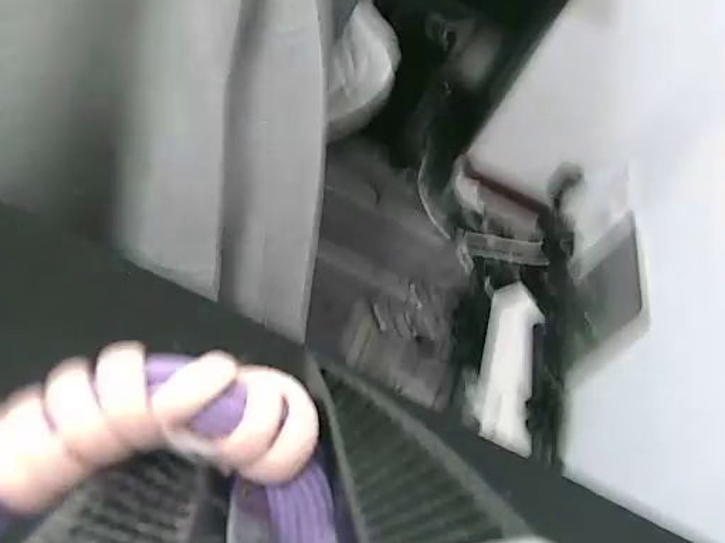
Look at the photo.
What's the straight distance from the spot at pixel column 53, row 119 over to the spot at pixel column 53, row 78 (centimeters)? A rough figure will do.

3 centimetres

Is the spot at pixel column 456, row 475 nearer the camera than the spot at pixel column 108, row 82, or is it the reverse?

the spot at pixel column 456, row 475

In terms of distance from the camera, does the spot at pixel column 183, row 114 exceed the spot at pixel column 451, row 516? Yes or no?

yes

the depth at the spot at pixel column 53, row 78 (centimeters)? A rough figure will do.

45 centimetres

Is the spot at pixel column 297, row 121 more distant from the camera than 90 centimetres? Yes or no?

no

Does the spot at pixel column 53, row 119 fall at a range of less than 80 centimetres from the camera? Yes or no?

yes

